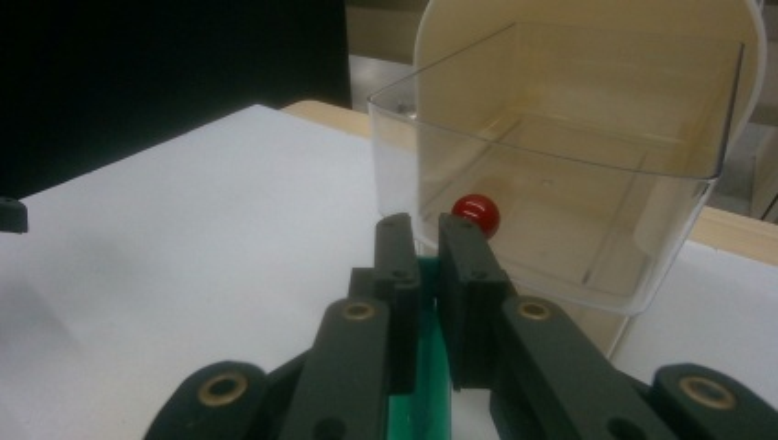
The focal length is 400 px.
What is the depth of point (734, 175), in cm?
155.7
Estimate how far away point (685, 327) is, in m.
0.26
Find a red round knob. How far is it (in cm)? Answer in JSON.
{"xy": [474, 206], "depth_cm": 13.5}
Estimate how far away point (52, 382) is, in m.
0.26
